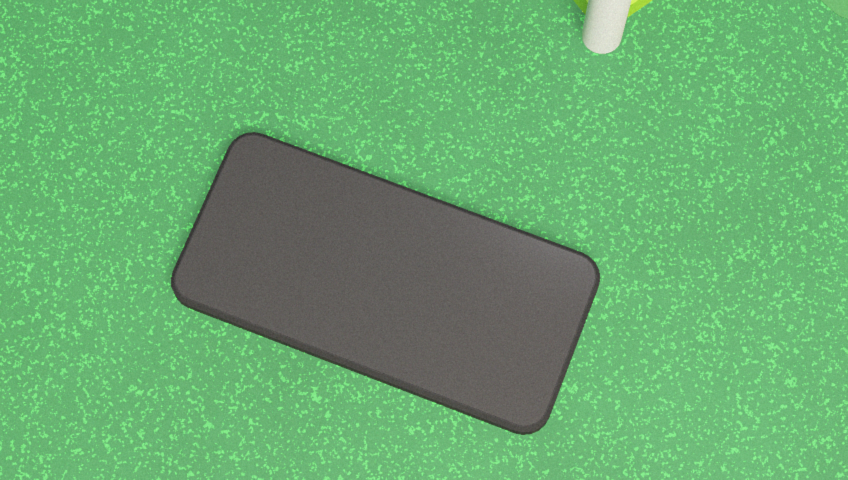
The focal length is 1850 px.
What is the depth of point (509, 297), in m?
0.658
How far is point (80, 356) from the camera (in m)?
0.660
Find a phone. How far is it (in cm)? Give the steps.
Location: (387, 282)
Edges: (199, 211), (573, 352)
Size in pixels = √((573 − 199)² + (352 − 211)²) = 400 px
Actual size ≈ 14.3 cm
Depth = focal length × actual size ÷ size in pixels = 1850 × 14.3 ÷ 400 = 66.1 cm
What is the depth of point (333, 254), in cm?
66.2
